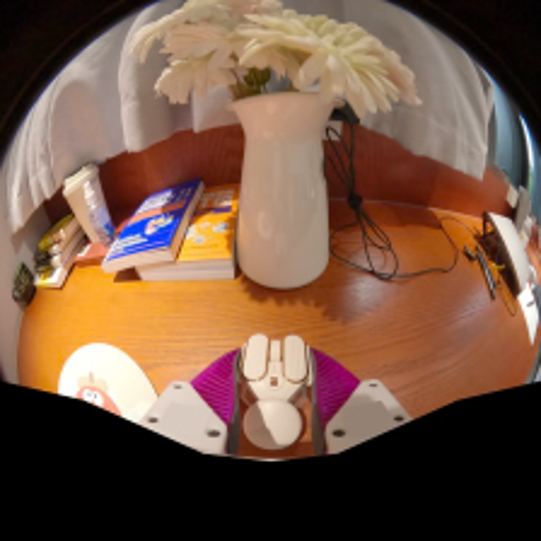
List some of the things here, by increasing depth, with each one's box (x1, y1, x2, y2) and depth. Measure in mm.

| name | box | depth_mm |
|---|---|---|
| white ceramic vase | [232, 92, 333, 290] | 199 |
| yellow book | [138, 184, 239, 280] | 266 |
| blue book | [101, 179, 205, 273] | 267 |

